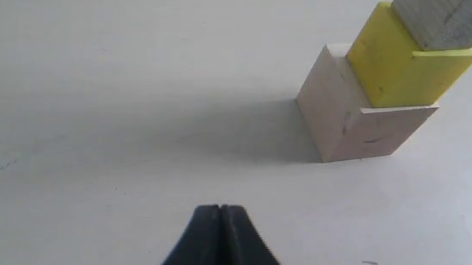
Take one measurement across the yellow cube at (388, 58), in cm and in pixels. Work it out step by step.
Real size ~ 8.2 cm
Endpoints: (355, 41), (446, 89)
Size in pixels = sqrt((446 - 355)**2 + (89 - 41)**2) = 103 px
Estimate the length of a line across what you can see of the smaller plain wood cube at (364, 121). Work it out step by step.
Real size ~ 10.9 cm
Endpoints: (305, 81), (399, 145)
Size in pixels = sqrt((399 - 305)**2 + (145 - 81)**2) = 114 px
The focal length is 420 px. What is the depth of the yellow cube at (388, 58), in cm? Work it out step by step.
Depth = focal length * real size / size in pixels = 420 * 8.2 / 103 = 33.4 cm
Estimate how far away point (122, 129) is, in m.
0.379
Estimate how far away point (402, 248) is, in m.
0.368
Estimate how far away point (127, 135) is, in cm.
37.6
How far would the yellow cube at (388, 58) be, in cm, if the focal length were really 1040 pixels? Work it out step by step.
Depth = focal length * real size / size in pixels = 1040 * 8.2 / 103 = 82.8 cm
